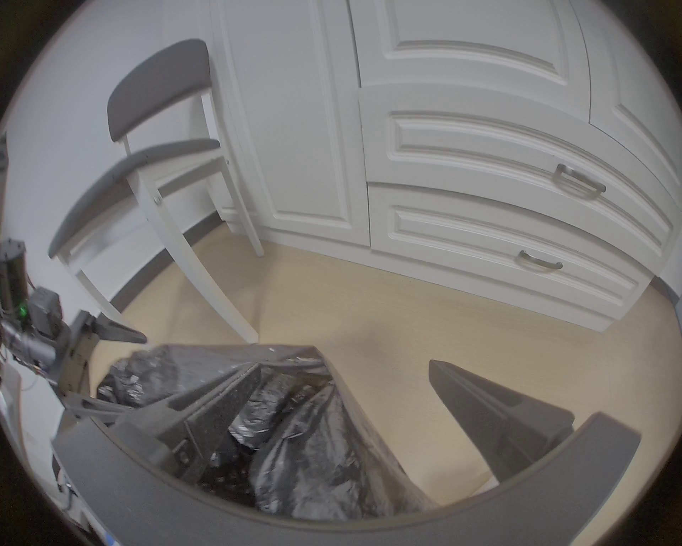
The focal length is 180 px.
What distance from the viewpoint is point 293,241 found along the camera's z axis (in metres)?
0.665

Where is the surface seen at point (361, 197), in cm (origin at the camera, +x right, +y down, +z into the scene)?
(4.7, -17.3, 40.1)

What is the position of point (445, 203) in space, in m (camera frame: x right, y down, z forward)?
(0.203, -0.135, 0.315)

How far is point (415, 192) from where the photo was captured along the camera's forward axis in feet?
1.083

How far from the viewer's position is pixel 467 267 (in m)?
0.379

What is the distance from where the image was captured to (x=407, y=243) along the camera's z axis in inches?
16.54

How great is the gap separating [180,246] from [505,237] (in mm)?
576

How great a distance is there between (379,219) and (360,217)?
51 mm

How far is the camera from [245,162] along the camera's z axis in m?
0.486

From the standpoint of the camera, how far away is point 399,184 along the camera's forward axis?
0.335m

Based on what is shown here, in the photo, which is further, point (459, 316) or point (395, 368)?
point (459, 316)

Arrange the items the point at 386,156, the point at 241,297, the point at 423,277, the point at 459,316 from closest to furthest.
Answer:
the point at 386,156
the point at 459,316
the point at 423,277
the point at 241,297

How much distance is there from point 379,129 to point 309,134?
0.162 m

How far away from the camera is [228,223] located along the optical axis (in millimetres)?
836

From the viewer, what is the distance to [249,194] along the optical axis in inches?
22.94

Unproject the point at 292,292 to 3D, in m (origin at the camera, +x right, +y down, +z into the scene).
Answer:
(-0.142, 0.055, 0.528)

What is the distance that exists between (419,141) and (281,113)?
1.046 feet

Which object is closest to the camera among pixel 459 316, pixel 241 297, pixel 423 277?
pixel 459 316

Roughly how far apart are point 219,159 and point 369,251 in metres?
0.514

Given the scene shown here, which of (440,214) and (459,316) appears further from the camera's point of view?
(459,316)

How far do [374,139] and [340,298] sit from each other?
0.375 meters

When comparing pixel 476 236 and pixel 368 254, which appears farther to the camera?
pixel 368 254

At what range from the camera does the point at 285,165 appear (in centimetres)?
43.6
